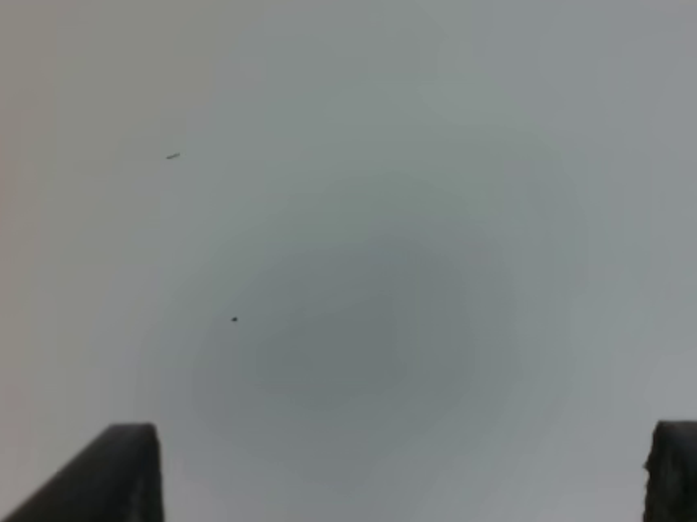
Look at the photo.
Operator: Could you figure out which of the spot at pixel (141, 401) and the spot at pixel (255, 196) is farther away? Return JSON.
Robot: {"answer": "spot at pixel (255, 196)"}
Operator: Tell me the distance from the camera to the spot at pixel (459, 124). (Unit: inches) Roughly is fine. Return JSON.
Robot: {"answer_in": 21}
Operator: closer one? the spot at pixel (615, 511) / the spot at pixel (172, 101)
Return JSON.
Robot: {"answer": "spot at pixel (615, 511)"}
Operator: what's the real distance the spot at pixel (172, 101) to the spot at pixel (459, 124)
(Unit: inches) Roughly is fine. Return JSON.
Robot: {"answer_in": 7}
